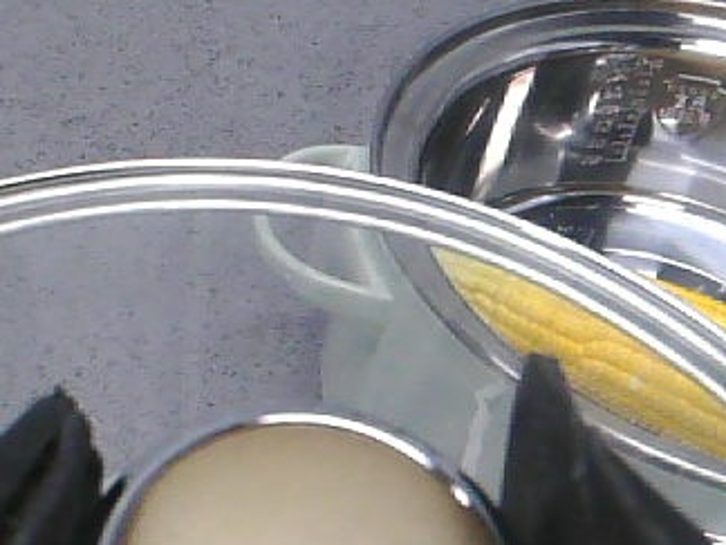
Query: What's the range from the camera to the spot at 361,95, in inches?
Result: Approx. 23.9 inches.
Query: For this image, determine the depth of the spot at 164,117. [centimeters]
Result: Approx. 57.4 centimeters.
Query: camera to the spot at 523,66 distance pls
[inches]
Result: Approx. 16.4 inches.
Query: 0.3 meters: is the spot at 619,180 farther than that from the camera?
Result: Yes.
